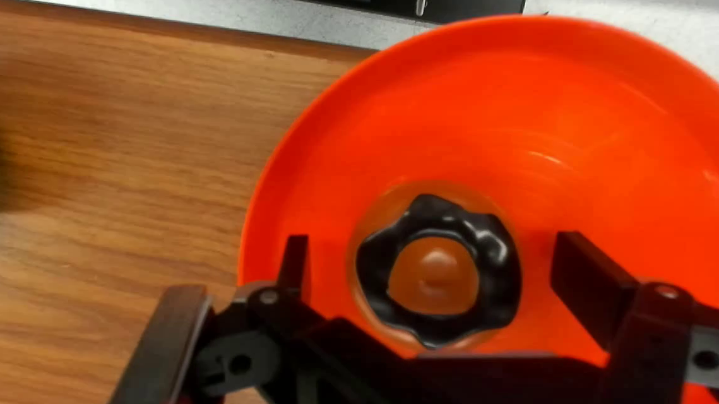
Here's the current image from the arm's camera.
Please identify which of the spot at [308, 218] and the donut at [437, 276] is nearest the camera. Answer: donut at [437, 276]
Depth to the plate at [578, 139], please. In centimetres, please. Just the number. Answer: 16.2
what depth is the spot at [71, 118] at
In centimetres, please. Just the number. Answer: 18.3
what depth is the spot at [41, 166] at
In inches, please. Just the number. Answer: 7.4
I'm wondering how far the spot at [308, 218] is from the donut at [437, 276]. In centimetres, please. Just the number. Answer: 5.4
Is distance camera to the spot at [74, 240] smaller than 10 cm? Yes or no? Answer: no
